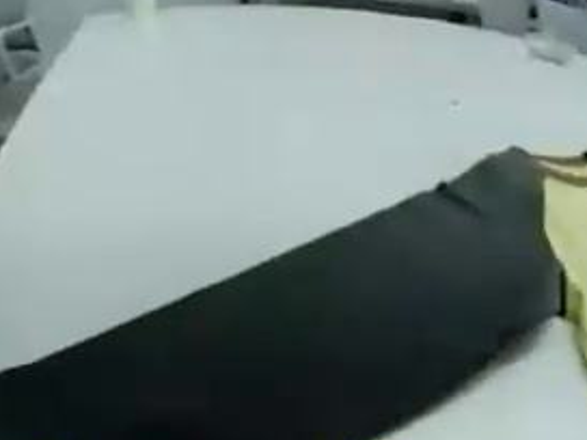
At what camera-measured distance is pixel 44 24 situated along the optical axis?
2.061 metres

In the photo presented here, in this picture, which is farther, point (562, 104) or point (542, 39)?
point (542, 39)

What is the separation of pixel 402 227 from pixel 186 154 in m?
0.176

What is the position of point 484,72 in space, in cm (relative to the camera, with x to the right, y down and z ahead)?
(33.1, -25.1, 70.6)

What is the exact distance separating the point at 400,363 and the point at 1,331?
7.85 inches

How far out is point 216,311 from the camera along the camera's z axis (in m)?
0.222

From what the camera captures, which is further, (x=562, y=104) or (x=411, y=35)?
(x=411, y=35)

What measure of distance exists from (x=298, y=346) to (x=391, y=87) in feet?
1.397

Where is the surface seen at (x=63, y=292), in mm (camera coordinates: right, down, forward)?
(-122, 38, 221)

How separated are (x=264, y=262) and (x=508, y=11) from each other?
2.027 metres

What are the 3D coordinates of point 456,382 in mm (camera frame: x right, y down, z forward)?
(79, 74, 197)

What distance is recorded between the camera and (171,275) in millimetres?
242

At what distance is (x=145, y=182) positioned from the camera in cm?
31.6

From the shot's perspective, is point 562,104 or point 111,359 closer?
point 111,359

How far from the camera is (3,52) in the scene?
1.371 metres

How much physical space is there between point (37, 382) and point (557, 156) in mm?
505

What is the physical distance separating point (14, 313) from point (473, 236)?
28.7cm

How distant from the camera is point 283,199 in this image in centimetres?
31.4

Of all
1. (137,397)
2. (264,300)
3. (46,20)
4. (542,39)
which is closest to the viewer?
(137,397)

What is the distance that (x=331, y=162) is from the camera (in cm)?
36.4

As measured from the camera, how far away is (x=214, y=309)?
223 millimetres

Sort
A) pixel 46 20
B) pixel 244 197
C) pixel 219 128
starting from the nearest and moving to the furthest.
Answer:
pixel 244 197 → pixel 219 128 → pixel 46 20

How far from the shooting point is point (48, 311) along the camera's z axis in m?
0.209
